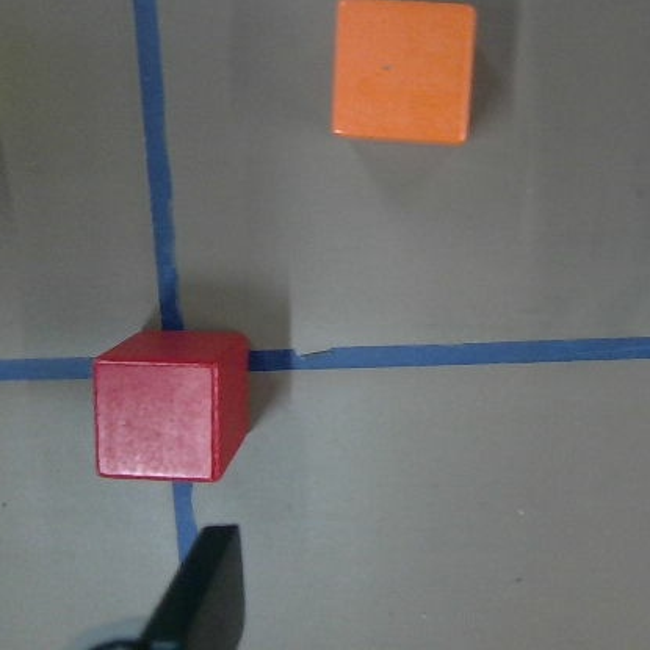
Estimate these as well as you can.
The Euclidean distance from the gripper fingertips to the red block at (171, 404) is 15.8 centimetres.
The Euclidean distance from the gripper fingertips to the orange block at (406, 69) is 16.4 centimetres.
